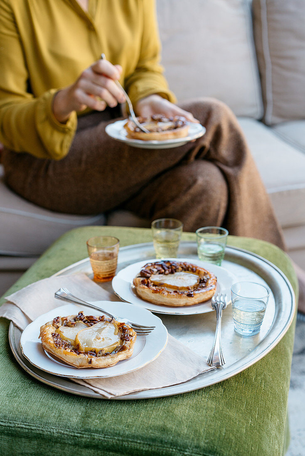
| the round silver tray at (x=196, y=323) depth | 93.7 cm |
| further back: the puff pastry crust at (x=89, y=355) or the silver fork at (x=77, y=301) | The silver fork |
